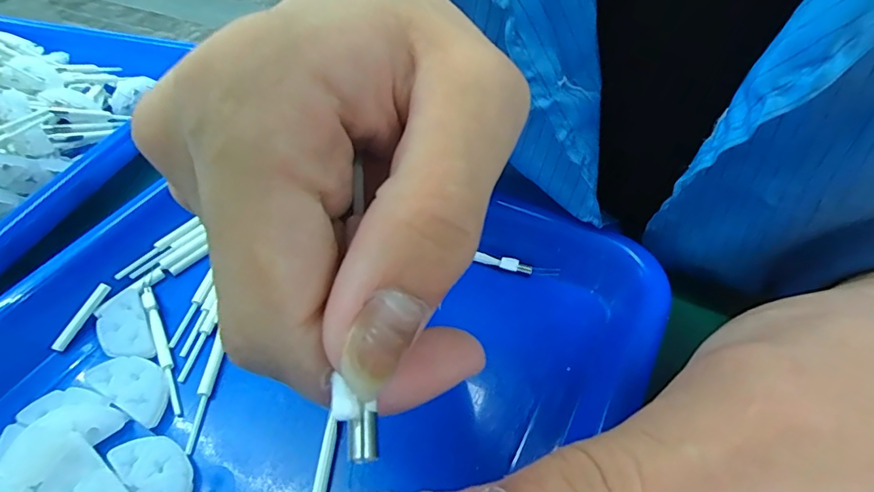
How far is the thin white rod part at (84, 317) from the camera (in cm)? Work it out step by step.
Endpoints: (106, 284), (55, 351)
Real size ≈ 3.8 cm
Size in pixels = sqrt((106 - 55)^2 + (351 - 284)^2) = 84 px
Focal length ≈ 480 px
Depth = focal length * real size / size in pixels = 480 * 3.8 / 84 = 21.7 cm
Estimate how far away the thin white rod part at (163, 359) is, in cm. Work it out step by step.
Endpoints: (145, 287), (181, 416)
Real size ≈ 5.9 cm
Size in pixels = sqrt((181 - 145)^2 + (416 - 287)^2) = 134 px
Depth = focal length * real size / size in pixels = 480 * 5.9 / 134 = 21.1 cm
